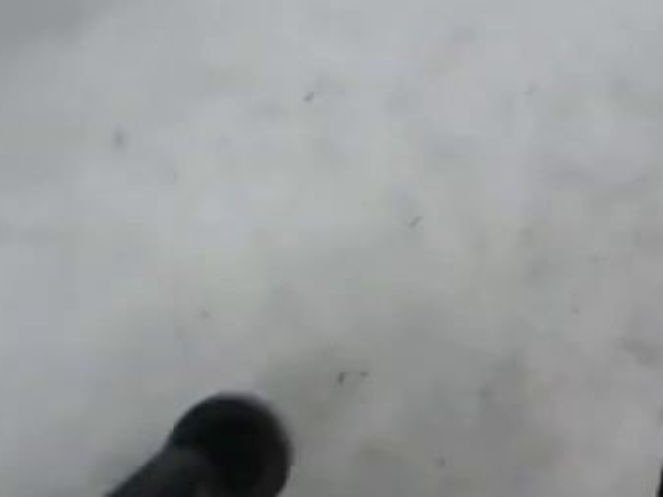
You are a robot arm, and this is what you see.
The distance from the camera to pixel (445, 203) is 20.1 centimetres.
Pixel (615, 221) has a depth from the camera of 21.0 centimetres.
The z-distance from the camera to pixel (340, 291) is 18.8 centimetres.
